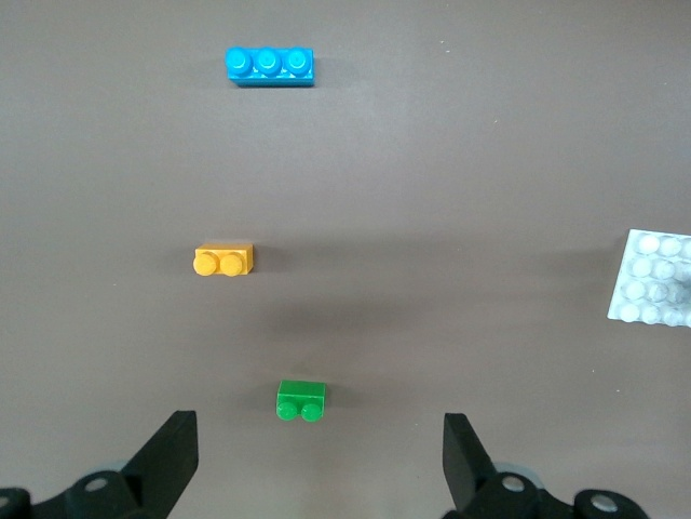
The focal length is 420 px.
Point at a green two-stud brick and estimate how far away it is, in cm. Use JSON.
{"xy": [298, 397], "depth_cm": 55.7}
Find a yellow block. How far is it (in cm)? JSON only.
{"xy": [214, 258], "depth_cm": 49.4}
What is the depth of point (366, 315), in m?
0.572
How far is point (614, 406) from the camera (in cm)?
62.0
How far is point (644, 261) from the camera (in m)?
0.552
